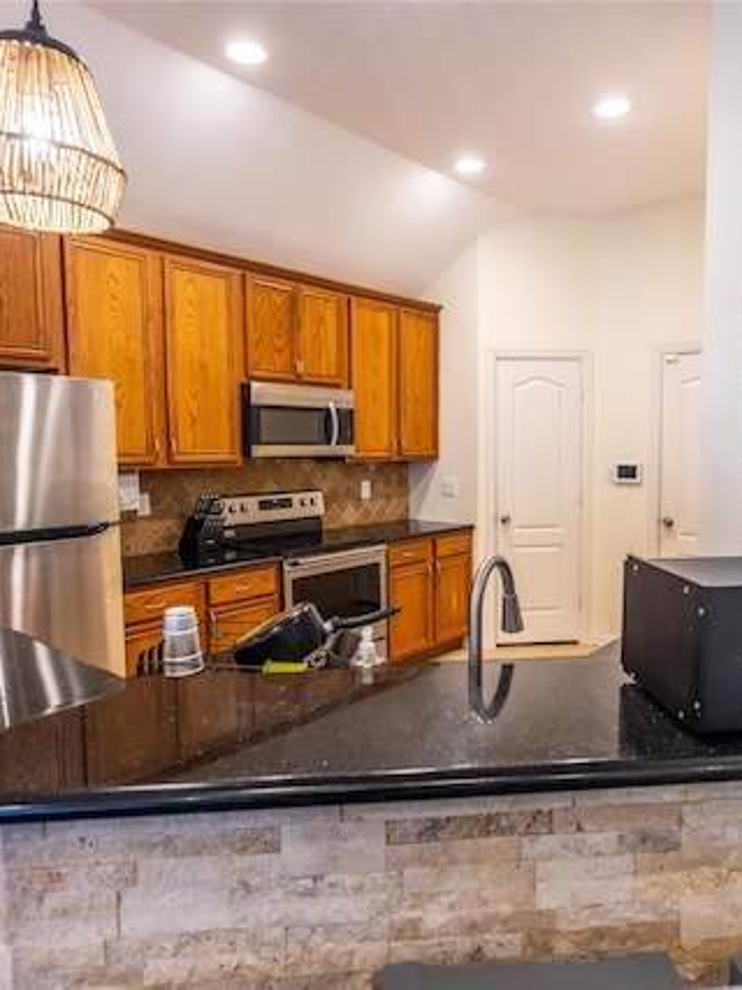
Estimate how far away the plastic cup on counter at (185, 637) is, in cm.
137.6
